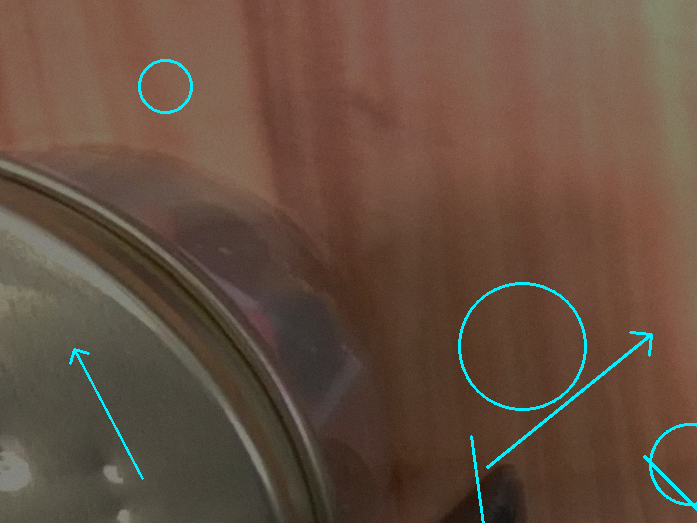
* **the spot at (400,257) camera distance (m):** 0.162
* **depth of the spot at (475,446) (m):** 0.163
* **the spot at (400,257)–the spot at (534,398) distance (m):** 0.028
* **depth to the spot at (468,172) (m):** 0.160
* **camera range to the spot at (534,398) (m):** 0.161
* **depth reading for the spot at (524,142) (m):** 0.158
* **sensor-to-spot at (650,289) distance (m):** 0.157
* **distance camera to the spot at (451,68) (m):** 0.158
